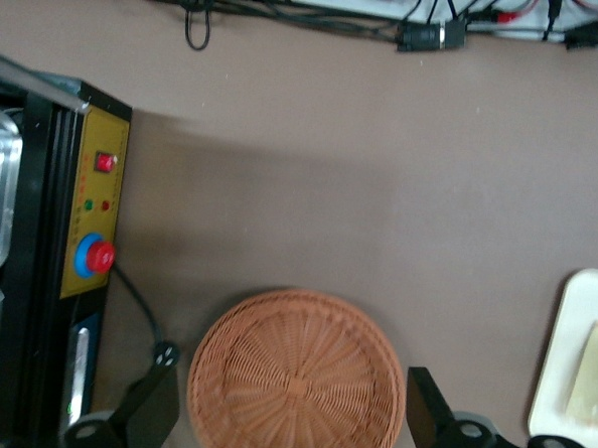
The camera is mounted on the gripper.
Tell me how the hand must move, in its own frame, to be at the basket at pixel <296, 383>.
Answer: left by 27 mm, down by 206 mm, forward by 367 mm
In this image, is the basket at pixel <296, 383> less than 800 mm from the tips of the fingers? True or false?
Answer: true
